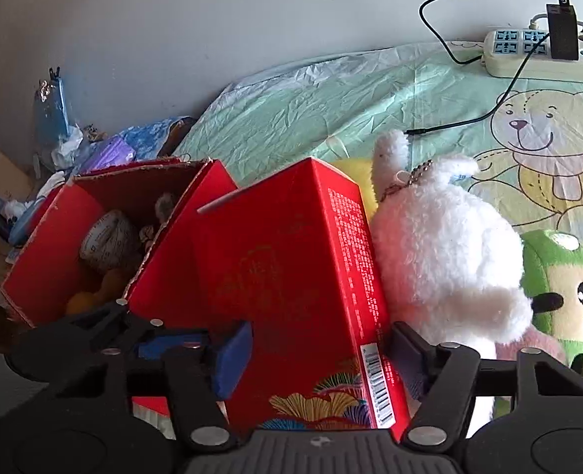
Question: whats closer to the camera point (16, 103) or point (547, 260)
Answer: point (547, 260)

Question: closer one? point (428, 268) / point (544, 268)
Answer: point (428, 268)

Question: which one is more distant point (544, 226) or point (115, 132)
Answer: point (115, 132)

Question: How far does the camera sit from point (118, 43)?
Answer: 0.72 meters

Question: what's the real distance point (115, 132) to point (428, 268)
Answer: 1.09 meters

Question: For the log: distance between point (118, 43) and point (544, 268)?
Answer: 0.92 meters

